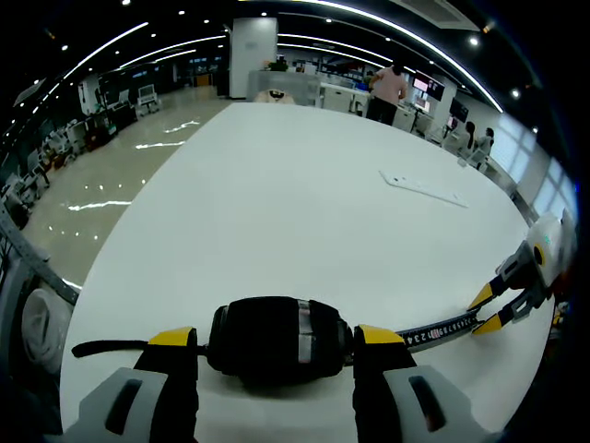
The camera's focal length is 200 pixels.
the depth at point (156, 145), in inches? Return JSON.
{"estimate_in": 82.1}
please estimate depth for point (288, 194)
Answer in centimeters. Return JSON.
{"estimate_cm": 28.3}
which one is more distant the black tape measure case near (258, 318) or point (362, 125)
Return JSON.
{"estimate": "point (362, 125)"}
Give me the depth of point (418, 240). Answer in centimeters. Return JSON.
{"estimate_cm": 25.0}
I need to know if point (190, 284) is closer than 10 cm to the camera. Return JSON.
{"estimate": false}
